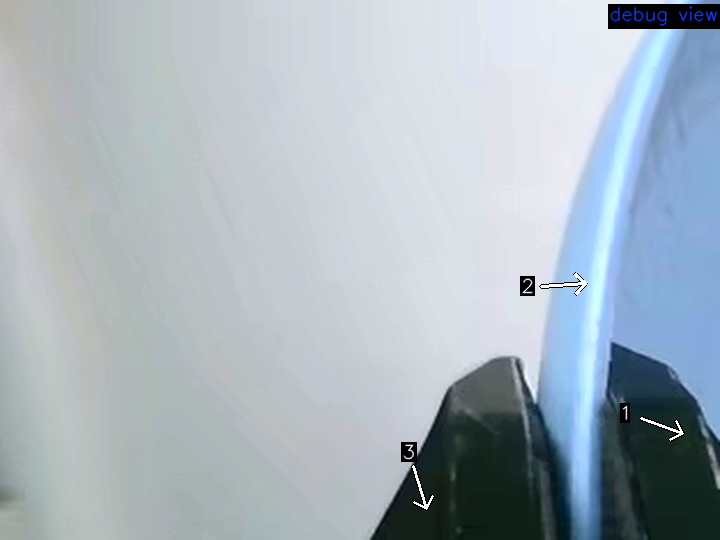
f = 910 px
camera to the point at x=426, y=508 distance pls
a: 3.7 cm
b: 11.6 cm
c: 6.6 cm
c: 6.6 cm
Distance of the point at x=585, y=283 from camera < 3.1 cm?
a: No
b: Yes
a: No
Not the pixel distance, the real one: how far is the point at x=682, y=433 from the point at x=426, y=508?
2.1 cm
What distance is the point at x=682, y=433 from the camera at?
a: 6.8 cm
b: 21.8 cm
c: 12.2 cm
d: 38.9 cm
a: 6.8 cm
